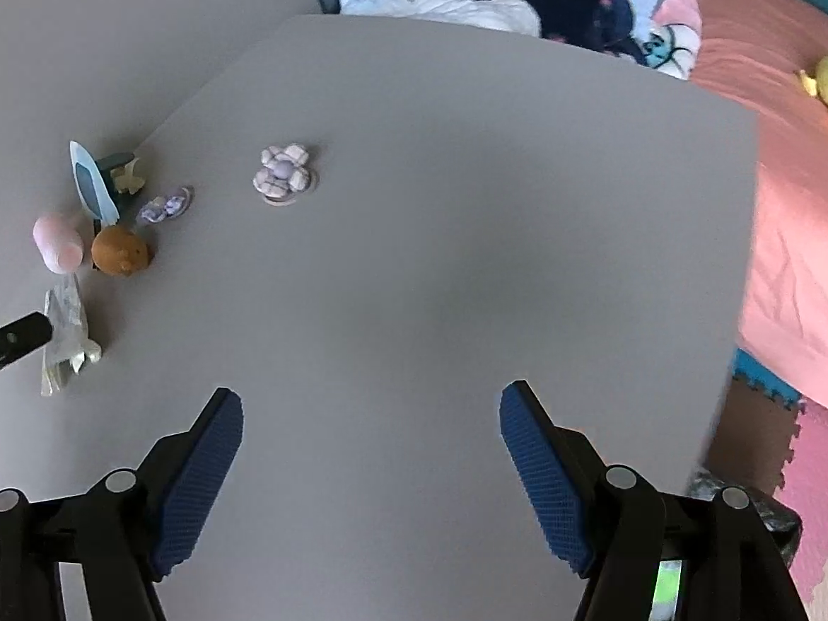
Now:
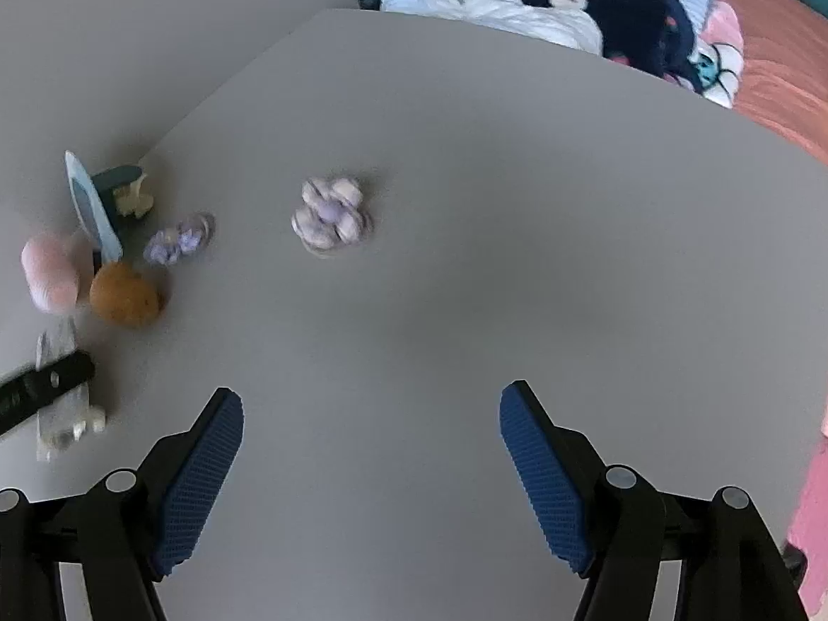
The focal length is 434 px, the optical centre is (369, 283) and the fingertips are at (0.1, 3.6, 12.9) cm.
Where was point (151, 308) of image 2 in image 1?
[142, 257]
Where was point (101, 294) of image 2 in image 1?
[99, 249]
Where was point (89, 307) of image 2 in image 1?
[90, 263]
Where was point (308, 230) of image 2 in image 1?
[266, 186]
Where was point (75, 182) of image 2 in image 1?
[78, 167]
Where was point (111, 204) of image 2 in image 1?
[110, 183]
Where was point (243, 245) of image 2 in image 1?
[221, 208]
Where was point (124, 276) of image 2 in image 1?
[118, 234]
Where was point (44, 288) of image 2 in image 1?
[54, 255]
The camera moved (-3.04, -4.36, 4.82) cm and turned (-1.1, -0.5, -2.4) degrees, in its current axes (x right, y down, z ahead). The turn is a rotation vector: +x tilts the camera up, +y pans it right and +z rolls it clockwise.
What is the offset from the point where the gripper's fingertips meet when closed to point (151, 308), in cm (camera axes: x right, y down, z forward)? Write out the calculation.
Same point in image 1: (142, 257)
Lens distortion: too large to triangulate
Depth ≈ 22.5 cm
Right of the camera ≈ -12.4 cm
Down from the camera ≈ 1.5 cm
From the fingertips = (right, down, depth) - fingertips = (-12.4, 1.5, 22.5) - (0.1, 3.6, 12.9) = (-12.5, -2.1, 9.6) cm
Between the fingers? no
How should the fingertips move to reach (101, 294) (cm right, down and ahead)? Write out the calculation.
Same point in image 1: (99, 249)
Lens distortion: too large to triangulate
Depth ≈ 21.2 cm
Right of the camera ≈ -15.2 cm
Down from the camera ≈ 0.7 cm
From the fingertips = (right, down, depth) - fingertips = (-15.2, 0.7, 21.2) - (0.1, 3.6, 12.9) = (-15.3, -2.9, 8.3) cm
Between the fingers? no
